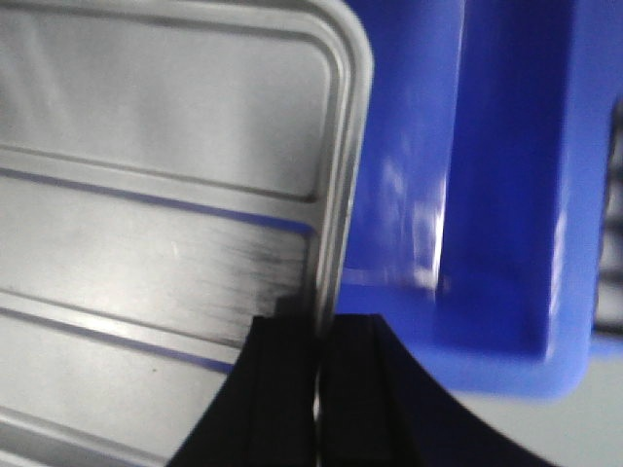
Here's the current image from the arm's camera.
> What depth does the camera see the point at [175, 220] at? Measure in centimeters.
12.6 centimeters
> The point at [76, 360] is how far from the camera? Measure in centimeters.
13.7 centimeters
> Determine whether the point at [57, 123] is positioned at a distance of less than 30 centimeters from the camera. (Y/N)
Y
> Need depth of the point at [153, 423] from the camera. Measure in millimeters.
136 millimeters
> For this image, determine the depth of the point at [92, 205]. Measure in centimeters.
13.1 centimeters
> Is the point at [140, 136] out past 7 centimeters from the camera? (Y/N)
Y
